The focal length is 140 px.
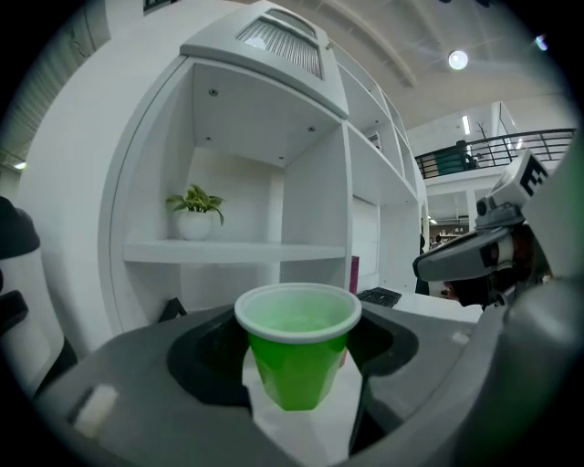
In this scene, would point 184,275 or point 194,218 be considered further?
point 184,275

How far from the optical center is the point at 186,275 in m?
0.330

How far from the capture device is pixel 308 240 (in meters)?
0.272

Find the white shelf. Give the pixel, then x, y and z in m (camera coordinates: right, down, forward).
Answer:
(232,252), at (-0.054, 0.016, 0.116)

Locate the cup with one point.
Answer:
(298, 345)

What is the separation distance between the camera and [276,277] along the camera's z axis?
0.464m

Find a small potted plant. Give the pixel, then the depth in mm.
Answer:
(195, 212), 176 mm

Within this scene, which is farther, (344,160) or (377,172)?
(377,172)

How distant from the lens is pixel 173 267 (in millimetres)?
206

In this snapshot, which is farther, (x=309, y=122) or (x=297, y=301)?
(x=309, y=122)

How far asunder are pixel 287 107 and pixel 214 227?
0.344 meters

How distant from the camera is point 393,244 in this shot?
0.690 meters

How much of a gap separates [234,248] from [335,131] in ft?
0.866

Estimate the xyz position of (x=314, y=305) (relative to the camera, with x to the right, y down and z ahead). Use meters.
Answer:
(0.015, 0.051, 0.092)

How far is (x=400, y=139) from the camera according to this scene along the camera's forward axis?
520 millimetres

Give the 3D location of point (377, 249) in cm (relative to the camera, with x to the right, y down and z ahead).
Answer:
(51.7, 9.2, 76.7)

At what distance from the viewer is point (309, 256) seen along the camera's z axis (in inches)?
6.30

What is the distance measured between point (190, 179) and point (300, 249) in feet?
1.289

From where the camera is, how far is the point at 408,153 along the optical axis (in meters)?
0.584

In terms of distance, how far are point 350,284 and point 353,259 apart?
0.041 m
